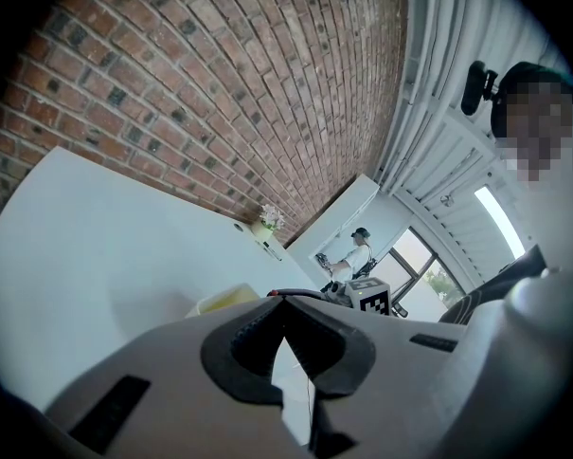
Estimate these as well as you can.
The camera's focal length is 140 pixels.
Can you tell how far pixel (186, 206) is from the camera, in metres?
Along the camera's viewing axis, pixel (186, 206) is 0.446 m out.
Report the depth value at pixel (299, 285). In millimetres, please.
Looking through the camera, pixel (299, 285) is about 738 mm away.
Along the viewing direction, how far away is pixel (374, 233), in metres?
From the viewpoint of this photo, pixel (374, 233) is 2.447 m away.
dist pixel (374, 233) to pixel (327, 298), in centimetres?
Measured point to point, pixel (374, 233) and pixel (327, 298) are 271.8 cm apart.
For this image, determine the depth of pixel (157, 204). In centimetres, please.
The distance between the lens and pixel (157, 204) is 32.7 cm.
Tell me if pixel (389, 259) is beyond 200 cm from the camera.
Yes
